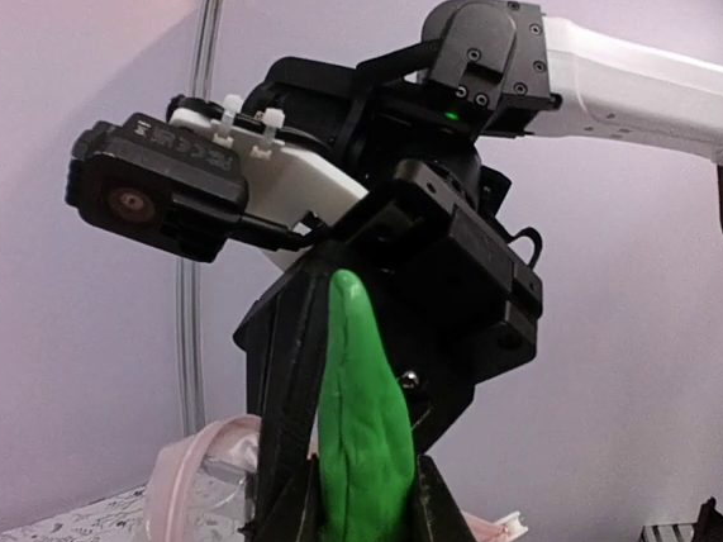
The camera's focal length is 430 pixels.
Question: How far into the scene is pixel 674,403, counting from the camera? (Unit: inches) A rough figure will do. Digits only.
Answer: 16

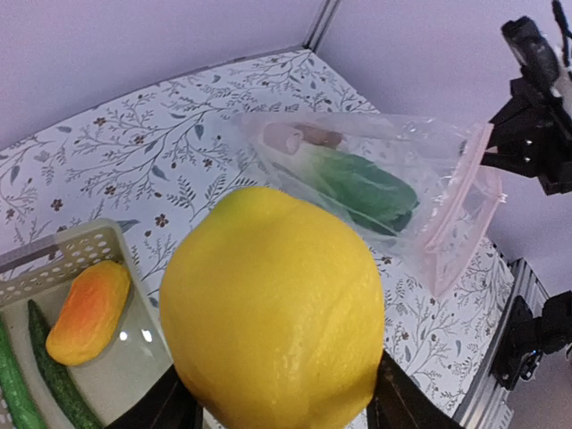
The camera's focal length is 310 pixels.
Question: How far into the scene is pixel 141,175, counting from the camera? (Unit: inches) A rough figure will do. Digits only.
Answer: 14

